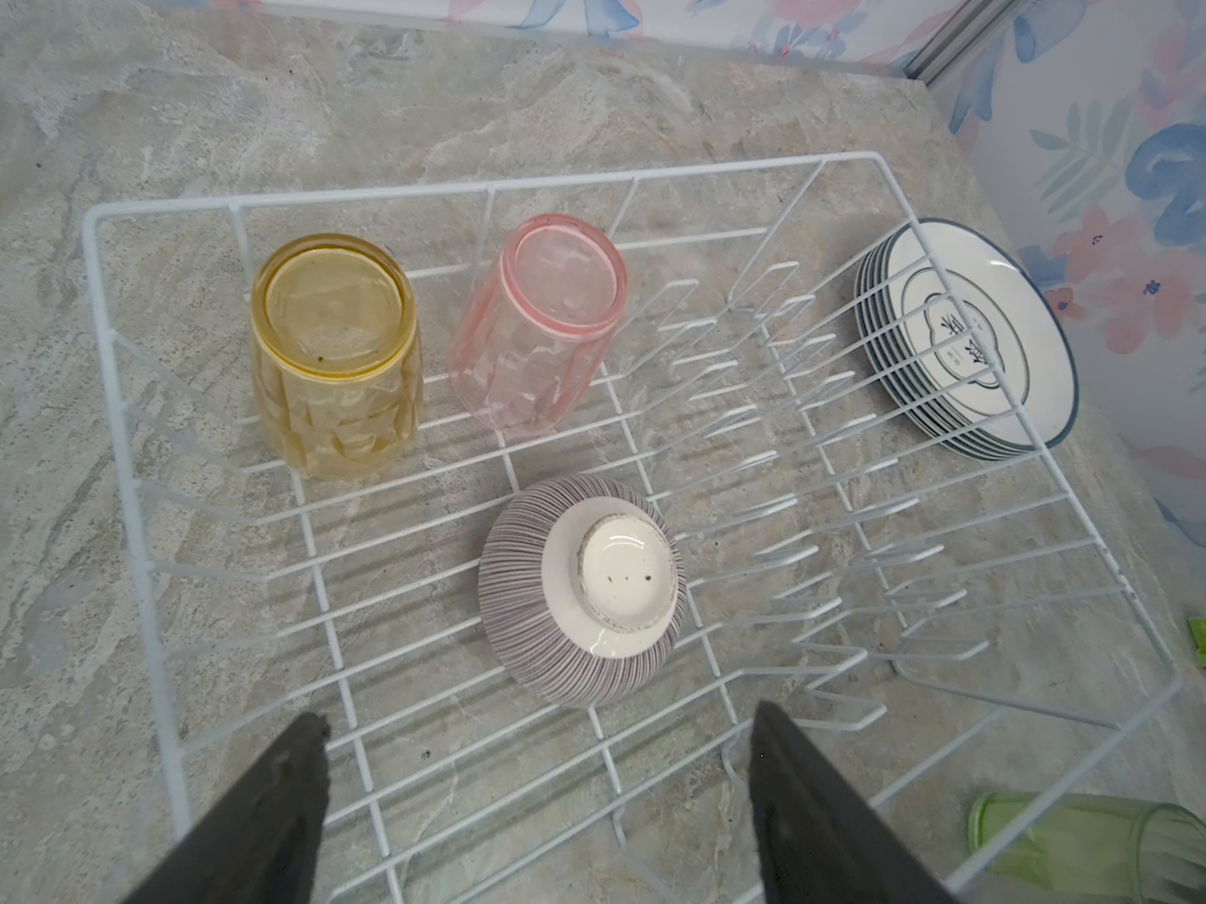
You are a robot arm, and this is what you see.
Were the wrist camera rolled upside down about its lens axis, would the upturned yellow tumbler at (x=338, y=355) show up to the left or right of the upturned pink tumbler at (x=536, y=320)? Right.
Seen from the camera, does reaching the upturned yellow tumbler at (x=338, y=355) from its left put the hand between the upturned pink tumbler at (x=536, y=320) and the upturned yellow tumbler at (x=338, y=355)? No.
